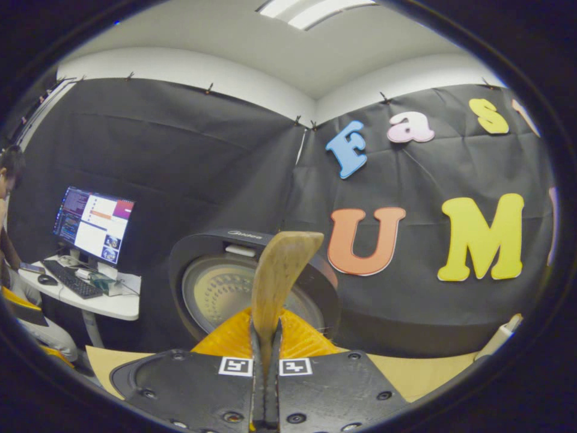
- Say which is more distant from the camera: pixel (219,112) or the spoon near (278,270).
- pixel (219,112)
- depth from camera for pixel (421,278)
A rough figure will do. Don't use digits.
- five hundred five millimetres
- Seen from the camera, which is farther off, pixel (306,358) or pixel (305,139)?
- pixel (305,139)
